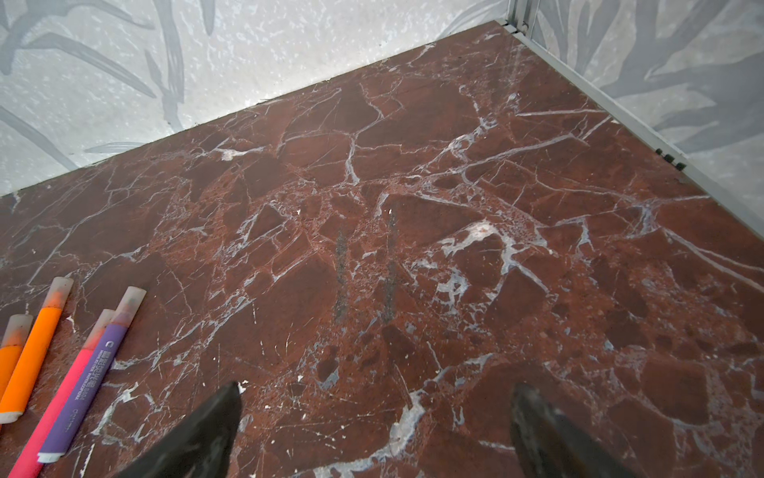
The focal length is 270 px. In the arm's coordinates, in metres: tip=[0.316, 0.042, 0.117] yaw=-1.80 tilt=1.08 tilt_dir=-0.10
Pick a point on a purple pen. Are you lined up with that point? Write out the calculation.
Purple pen: pixel (70, 419)
Spot straight below the gripper: (405, 414)
Offset right in the image ≈ -0.271 m
Offset up in the image ≈ 0.000 m
Image right, in the arm's axes = (cos(yaw), sin(yaw)) = (cos(-1.80), sin(-1.80)) = (-0.227, -0.974)
Image up, in the arm's axes = (-sin(yaw), cos(yaw)) = (0.974, -0.227)
Move = offset right × image right + offset up × image up = -0.271 × (-0.227, -0.974) + 0.000 × (0.974, -0.227) = (0.062, 0.264) m
Goal = tip + move = (0.316, 0.042) + (0.062, 0.264) = (0.378, 0.306) m
Length of the move = √(0.062² + 0.264²) = 0.271 m
Lined up (within 0.02 m)? 0.271 ≥ 0.02, so no
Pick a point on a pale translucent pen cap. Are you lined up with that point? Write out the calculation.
Pale translucent pen cap: pixel (57, 296)
Spot straight below the gripper: (405, 414)
Offset right in the image ≈ -0.368 m
Offset up in the image ≈ 0.108 m
Image right, in the arm's axes = (cos(yaw), sin(yaw)) = (cos(-1.80), sin(-1.80)) = (-0.227, -0.974)
Image up, in the arm's axes = (-sin(yaw), cos(yaw)) = (0.974, -0.227)
Move = offset right × image right + offset up × image up = -0.368 × (-0.227, -0.974) + 0.108 × (0.974, -0.227) = (0.189, 0.334) m
Goal = tip + move = (0.316, 0.042) + (0.189, 0.334) = (0.505, 0.376) m
Length of the move = √(0.189² + 0.334²) = 0.384 m
Lined up (within 0.02 m)? 0.384 ≥ 0.02, so no
